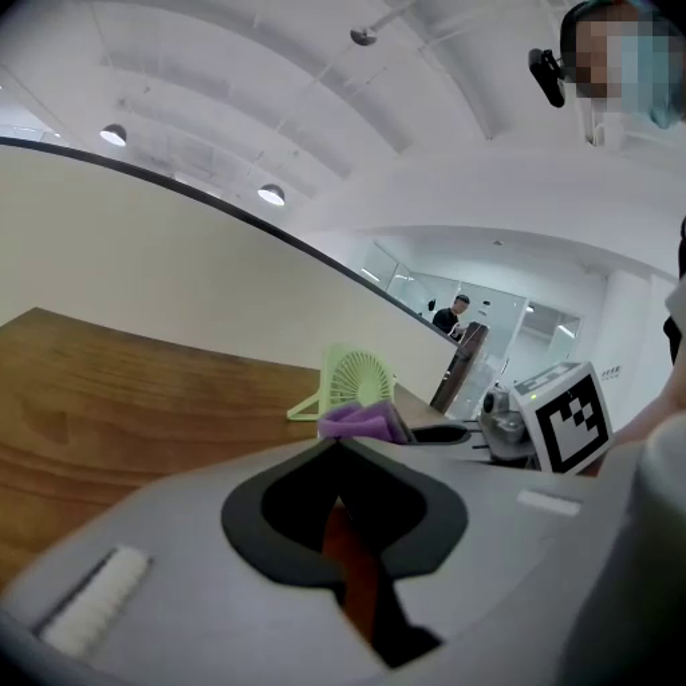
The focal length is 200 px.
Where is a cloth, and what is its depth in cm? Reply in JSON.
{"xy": [363, 421], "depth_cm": 17.0}
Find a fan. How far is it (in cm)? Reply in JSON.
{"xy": [358, 381], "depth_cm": 24.7}
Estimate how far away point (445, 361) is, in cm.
104.3
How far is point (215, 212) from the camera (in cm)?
28.3
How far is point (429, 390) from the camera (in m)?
1.049
